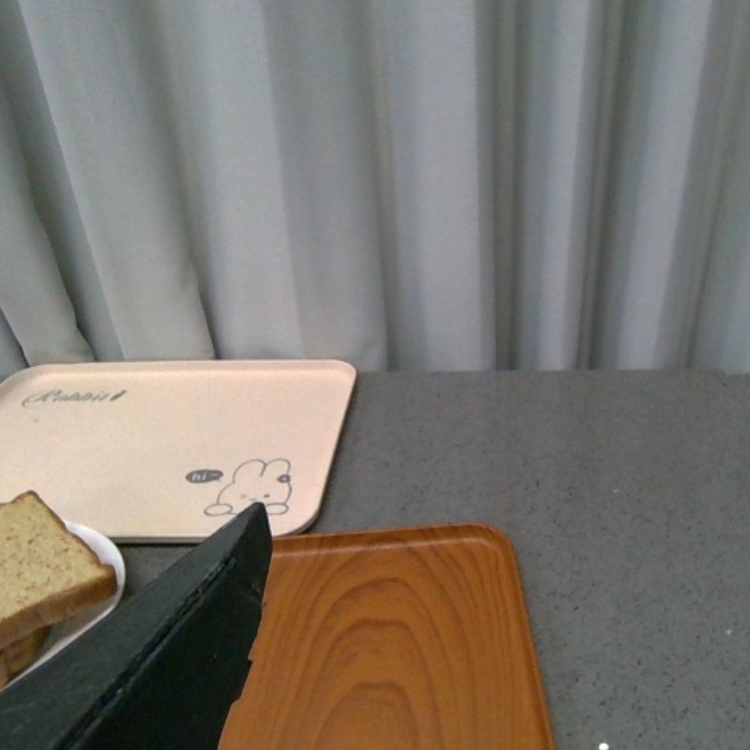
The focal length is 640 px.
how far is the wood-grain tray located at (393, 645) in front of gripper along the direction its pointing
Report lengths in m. approximately 0.187 m
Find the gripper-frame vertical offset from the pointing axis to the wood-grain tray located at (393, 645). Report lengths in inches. 11.1 in down
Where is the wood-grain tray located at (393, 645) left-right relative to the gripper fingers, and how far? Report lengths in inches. 2.2 in to the left
